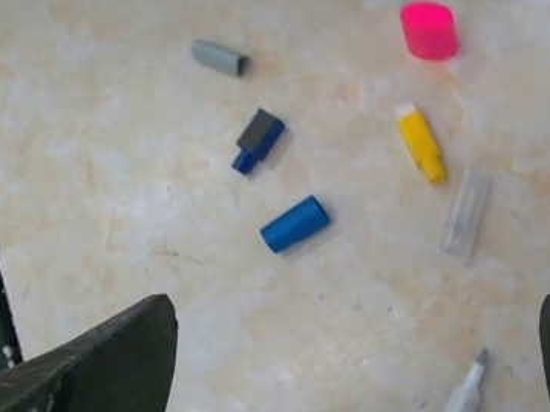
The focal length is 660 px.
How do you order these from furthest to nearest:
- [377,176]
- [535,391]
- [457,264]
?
1. [377,176]
2. [457,264]
3. [535,391]

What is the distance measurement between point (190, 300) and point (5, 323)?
105mm

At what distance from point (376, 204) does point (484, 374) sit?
9.5cm

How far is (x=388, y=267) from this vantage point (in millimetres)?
309

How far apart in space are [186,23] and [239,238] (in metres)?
0.131

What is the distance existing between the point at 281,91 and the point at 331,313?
0.120 m

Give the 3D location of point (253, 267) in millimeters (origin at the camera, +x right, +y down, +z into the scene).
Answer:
(-9, 30, 332)

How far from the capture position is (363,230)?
318 mm

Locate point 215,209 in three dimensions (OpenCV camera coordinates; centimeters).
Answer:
(-2.9, 0.2, 34.8)

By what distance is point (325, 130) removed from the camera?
33.9 cm

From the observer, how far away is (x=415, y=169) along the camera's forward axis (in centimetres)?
31.7

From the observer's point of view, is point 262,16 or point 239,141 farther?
point 262,16

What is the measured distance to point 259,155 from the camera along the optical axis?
1.114 ft

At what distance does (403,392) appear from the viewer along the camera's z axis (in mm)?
292

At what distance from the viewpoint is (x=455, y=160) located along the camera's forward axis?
31.2 cm

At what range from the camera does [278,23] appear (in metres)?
0.365

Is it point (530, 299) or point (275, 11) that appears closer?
point (530, 299)

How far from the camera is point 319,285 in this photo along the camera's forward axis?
31.8 cm

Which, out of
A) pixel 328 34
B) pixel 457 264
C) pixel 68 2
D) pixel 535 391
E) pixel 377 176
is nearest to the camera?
pixel 535 391

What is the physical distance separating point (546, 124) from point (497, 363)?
0.115 metres

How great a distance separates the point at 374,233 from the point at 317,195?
3.5 centimetres

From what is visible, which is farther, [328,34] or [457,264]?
[328,34]

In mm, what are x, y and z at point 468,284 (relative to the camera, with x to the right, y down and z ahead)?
(89, 36, 294)
